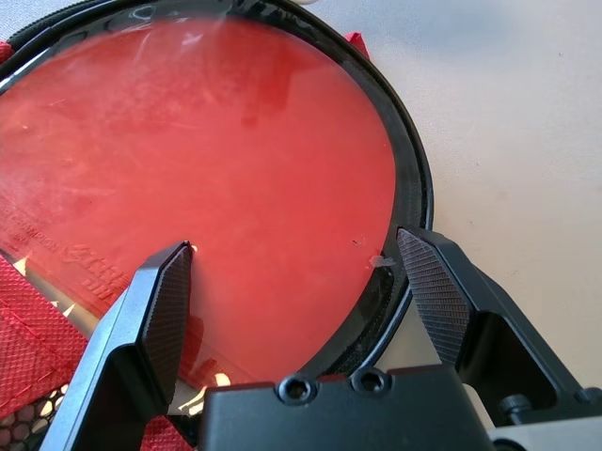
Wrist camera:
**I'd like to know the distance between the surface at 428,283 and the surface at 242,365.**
Approx. 0.065 m

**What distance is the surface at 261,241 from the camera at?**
Approx. 0.137 m

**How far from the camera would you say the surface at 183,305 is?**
Approx. 0.111 m

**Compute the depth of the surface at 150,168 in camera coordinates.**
Approx. 0.142 m

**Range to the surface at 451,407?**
Approx. 0.059 m

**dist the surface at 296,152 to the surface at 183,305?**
Approx. 0.078 m

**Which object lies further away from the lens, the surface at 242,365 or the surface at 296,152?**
The surface at 296,152

